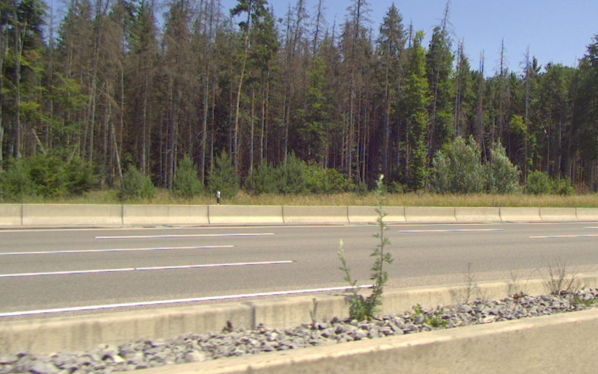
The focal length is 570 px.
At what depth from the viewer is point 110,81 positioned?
61966 millimetres

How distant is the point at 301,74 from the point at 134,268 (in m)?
60.3

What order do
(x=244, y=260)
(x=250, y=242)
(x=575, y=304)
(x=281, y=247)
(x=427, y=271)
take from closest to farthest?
(x=575, y=304) < (x=427, y=271) < (x=244, y=260) < (x=281, y=247) < (x=250, y=242)

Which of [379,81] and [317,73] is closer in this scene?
[317,73]

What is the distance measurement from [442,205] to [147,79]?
40652 millimetres

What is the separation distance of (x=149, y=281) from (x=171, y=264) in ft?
6.31

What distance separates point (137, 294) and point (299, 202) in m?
19.1

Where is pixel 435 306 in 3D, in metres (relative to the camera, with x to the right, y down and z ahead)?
(0.96, 0.81, 3.93)

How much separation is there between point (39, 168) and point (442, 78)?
171 feet

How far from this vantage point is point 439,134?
75779mm

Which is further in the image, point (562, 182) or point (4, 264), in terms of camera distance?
point (562, 182)

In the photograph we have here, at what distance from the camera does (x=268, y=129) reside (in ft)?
260

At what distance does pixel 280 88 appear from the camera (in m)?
78.1

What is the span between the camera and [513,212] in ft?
110

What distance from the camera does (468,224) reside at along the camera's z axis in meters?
25.6

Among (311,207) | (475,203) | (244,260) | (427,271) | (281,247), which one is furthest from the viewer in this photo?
(475,203)

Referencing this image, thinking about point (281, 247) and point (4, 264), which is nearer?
point (4, 264)

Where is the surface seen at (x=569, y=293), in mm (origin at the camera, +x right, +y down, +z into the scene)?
(2018, 762, 4117)

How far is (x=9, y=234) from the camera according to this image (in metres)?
17.3

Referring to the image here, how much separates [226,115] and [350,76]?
1453 centimetres

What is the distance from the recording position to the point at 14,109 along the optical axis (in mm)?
47559

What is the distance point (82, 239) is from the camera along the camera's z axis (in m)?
15.8

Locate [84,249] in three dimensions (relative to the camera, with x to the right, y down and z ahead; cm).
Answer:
(-500, 140, 1365)
